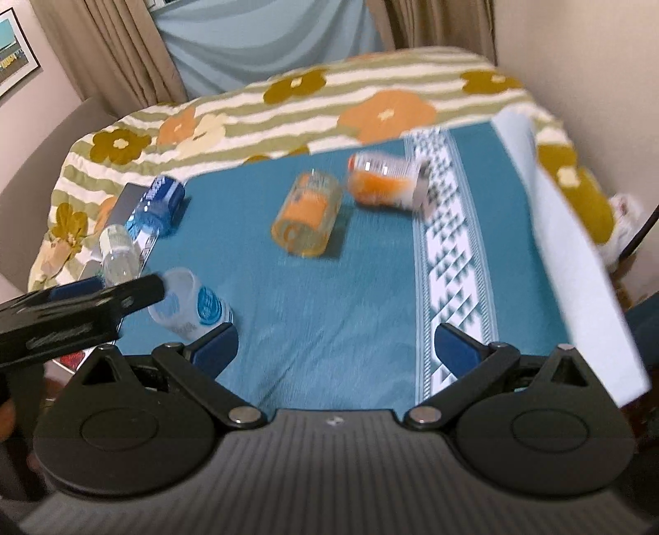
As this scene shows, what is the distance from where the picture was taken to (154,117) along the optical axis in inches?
51.51

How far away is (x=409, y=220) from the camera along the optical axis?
13.05 inches

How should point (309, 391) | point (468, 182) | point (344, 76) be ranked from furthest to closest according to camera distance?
point (344, 76), point (468, 182), point (309, 391)

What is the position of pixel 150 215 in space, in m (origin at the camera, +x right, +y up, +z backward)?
(-0.280, 0.057, -0.411)

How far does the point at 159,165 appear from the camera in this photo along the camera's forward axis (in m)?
1.060

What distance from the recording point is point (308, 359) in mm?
268

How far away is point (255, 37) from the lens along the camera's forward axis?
1294 millimetres

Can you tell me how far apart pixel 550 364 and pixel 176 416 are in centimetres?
9.6

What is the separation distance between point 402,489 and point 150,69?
189.8cm

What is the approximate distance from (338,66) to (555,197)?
110.6 cm

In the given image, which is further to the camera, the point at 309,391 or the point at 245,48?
the point at 245,48

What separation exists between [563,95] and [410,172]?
873 mm

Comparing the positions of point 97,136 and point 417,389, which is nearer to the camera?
point 417,389

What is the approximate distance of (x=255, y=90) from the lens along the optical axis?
1134 millimetres

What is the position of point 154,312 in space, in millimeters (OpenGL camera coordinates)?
(-169, -57, -252)

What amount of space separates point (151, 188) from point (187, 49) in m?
1.440

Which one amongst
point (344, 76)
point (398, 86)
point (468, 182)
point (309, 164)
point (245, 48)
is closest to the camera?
point (468, 182)

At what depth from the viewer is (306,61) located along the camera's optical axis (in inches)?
55.93

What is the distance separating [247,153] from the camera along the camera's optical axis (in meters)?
0.888

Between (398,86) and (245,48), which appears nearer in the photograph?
(398,86)

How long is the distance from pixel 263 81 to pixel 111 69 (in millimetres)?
951

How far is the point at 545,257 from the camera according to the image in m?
0.221

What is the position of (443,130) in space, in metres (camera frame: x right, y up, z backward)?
(0.168, 0.185, -0.418)
